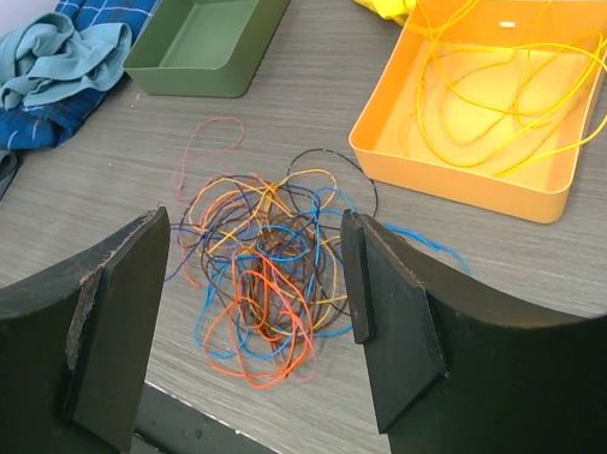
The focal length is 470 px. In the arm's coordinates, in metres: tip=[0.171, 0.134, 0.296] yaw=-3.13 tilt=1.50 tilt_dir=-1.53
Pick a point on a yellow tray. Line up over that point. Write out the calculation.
Yellow tray: pixel (454, 178)
Where the gripper would land: (406, 389)
Offset right in the image ~ 0.073 m
Offset up in the image ~ 0.149 m
Image right, in the arm's axes = (cos(yaw), sin(yaw)) = (cos(-3.13), sin(-3.13)) = (-1.000, -0.012)
Image up, in the arm's axes = (-sin(yaw), cos(yaw)) = (0.012, -1.000)
Move = offset right * image right + offset up * image up = 0.073 * (-1.000, -0.012) + 0.149 * (0.012, -1.000) = (-0.071, -0.150) m
Target = tip + move = (0.171, 0.134) + (-0.071, -0.150) = (0.100, -0.016) m
Distance to move = sqrt((-0.071)**2 + (-0.150)**2) = 0.166 m
Lined up before the move (within 0.02 m)? 0.166 >= 0.02, so no
